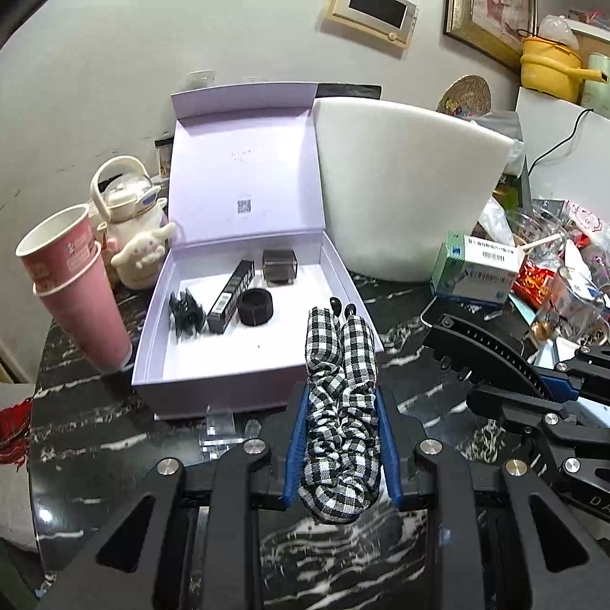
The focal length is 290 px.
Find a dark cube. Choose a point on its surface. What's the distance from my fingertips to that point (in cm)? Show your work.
Where the fingertips would meet: pixel (338, 392), depth ≈ 13.1 cm
Dark cube: pixel (280, 266), depth ≈ 36.6 cm
Ahead = object depth - fingertip depth = 36.6 - 13.1 = 23.5 cm
Right of the fingertips ≈ -7.7 cm
Down from the fingertips ≈ -10.1 cm
Distance = √(ahead² + right² + down²) = √(23.5² + (-7.7)² + (-10.1)²) = 26.7 cm
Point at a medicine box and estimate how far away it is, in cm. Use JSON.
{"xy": [477, 272], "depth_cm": 35.8}
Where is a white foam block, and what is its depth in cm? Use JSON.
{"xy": [402, 188], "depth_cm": 33.0}
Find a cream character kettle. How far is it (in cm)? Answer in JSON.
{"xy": [130, 225], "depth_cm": 28.2}
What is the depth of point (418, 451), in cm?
7.6
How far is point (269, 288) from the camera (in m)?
0.38
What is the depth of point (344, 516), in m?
0.08
